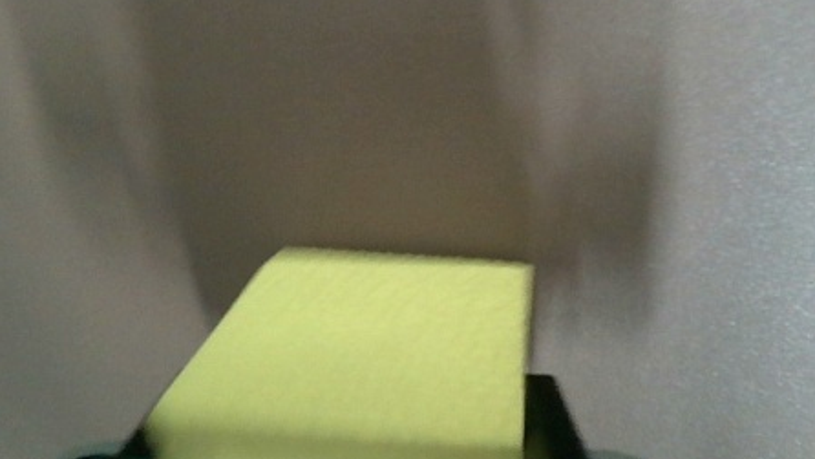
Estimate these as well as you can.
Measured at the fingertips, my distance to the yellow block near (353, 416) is 1.9 inches.
